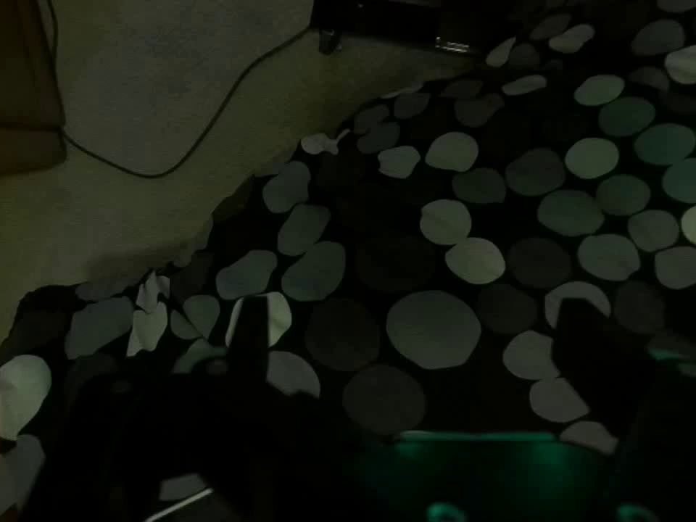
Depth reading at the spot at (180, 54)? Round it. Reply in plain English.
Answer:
Roughly 1.3 m from the viewpoint.
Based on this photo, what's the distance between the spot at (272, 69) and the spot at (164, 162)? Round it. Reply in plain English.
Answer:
Around 0.4 m, point to point.
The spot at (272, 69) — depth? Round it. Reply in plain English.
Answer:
Roughly 1.3 m.
